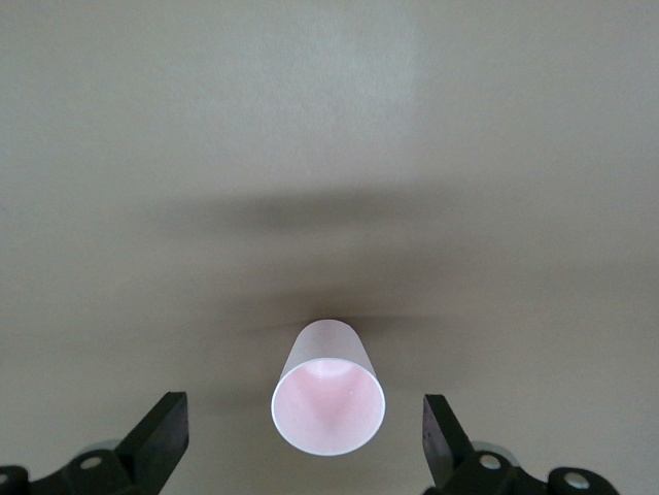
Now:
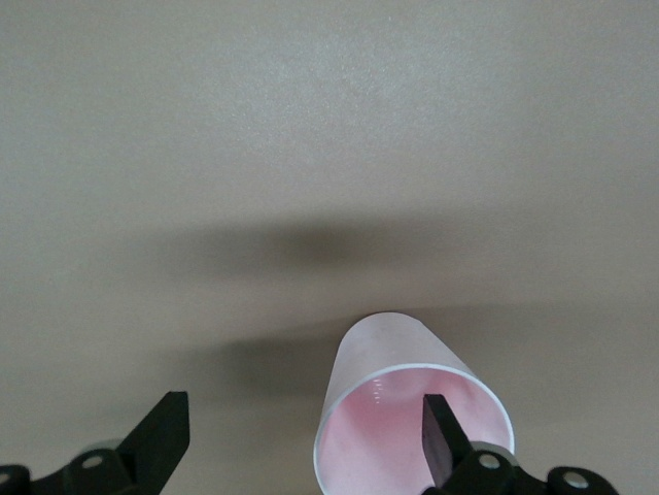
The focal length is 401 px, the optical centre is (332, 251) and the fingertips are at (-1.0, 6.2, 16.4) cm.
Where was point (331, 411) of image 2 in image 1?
[286, 379]
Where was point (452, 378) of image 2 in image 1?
[364, 373]
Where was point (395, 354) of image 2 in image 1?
[332, 349]
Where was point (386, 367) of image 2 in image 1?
[325, 357]
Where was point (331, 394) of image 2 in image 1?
[284, 367]
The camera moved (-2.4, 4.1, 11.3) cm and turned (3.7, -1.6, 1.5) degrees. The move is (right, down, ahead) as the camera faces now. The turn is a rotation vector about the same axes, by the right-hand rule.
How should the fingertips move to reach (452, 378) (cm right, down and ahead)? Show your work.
Match in image 1: (364, 373)
Lens distortion: small
With the camera's turn undone = (364, 373) rotated by (-3.7, 1.6, -1.5) degrees = (380, 401)
Shift in x = 380 − 452 = -72 px
Pixels from centre = 380 − 332 = 48 px
Depth = (focal length × move right − pixels from centre × move ahead) ÷ shift = (401 × (-2.4) − 48 × 11.3) ÷ (-72) = (-962.4 − 542.4) ÷ (-72) = -1504.8 ÷ (-72) = 20.9 cm
Right of the camera = (x − centre x) × depth ÷ focal length = (452 − 332) × 20.9 ÷ 401 = 6.3 cm
Down from the camera = (y − centre y) × depth ÷ focal length = (378 − 251) × 20.9 ÷ 401 = 6.6 cm
Offset = (right, down, depth) − fingertips = (6.3, 6.6, 20.9) − (-1.0, 6.2, 16.4) = (7.3, 0.4, 4.5) cm
Is that point where the fingertips would close? no
